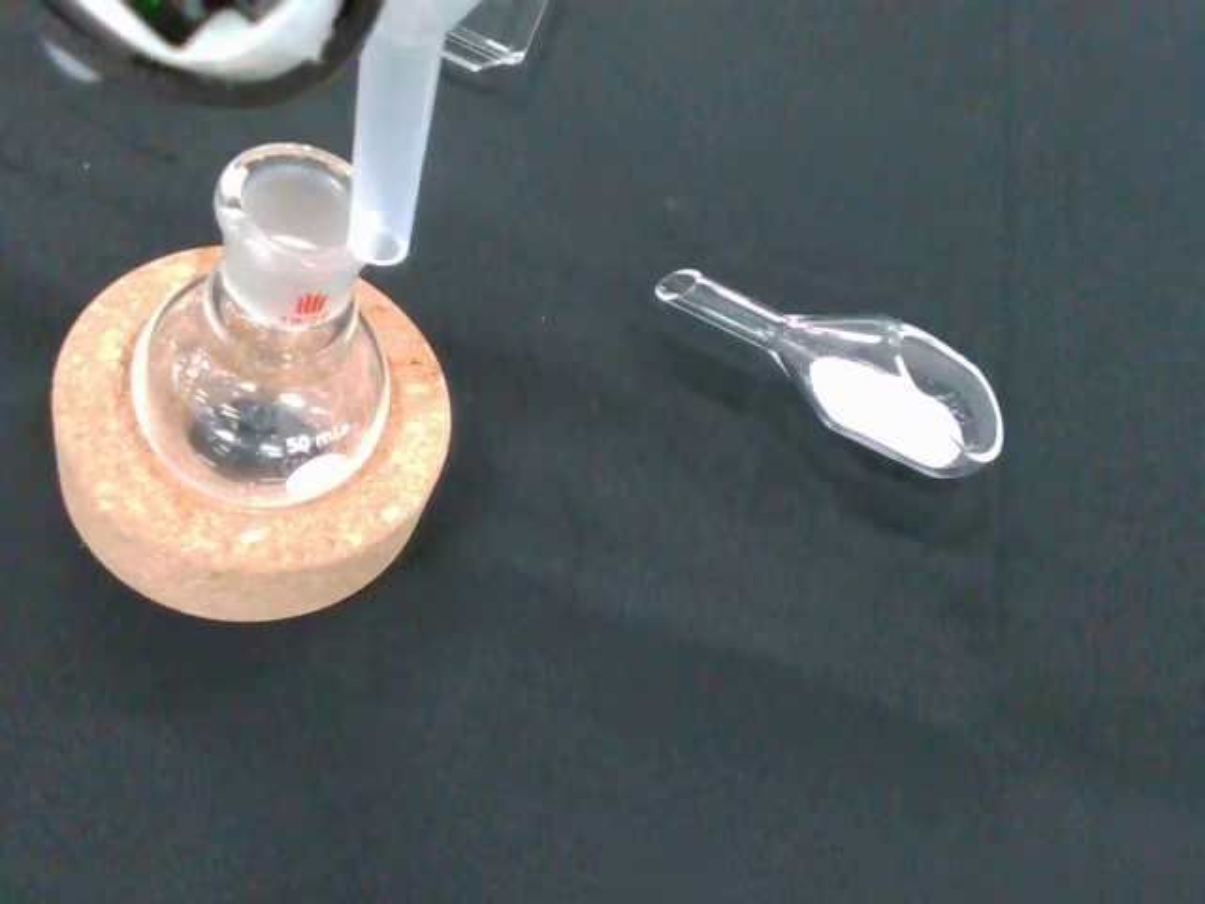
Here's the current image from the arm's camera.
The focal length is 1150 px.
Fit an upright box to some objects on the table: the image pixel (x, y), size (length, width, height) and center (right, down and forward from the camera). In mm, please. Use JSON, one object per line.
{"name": "clear glass container", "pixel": [262, 381], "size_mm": [47, 35, 93], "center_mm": [-64, -13, 222]}
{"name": "glass weighing funnel", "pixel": [882, 383], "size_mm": [104, 29, 27], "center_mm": [64, -25, 323]}

